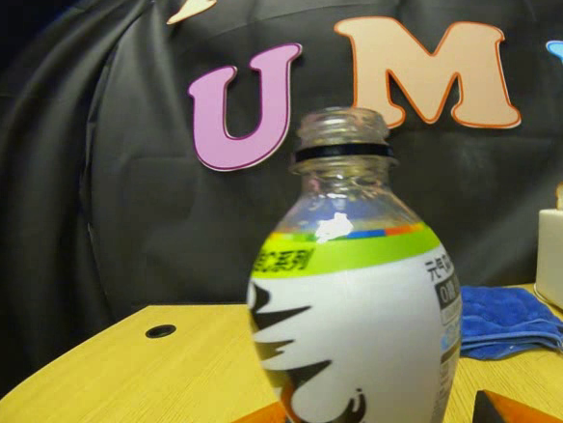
Checking: how far is the white-and-green label at 355,338 from my camera right now? Round it.
=> 6 centimeters.
What is the distance between the camera and the point at 275,156? Round it.
=> 70 centimeters.
Estimate the distance between the camera and the light wooden table at 162,385. Round it.
=> 31 centimeters.
What's the z-distance of the point at 480,124 from the camera? Round it.
=> 53 centimeters.
How do the point at 246,161 and the point at 333,384 compare, which is closer to the camera?
=> The point at 333,384.
Give the depth of the point at 493,132 relative to the camera. Round it.
=> 53 centimeters.
Estimate the camera's range to the point at 260,402. Round it.
=> 25 centimeters.
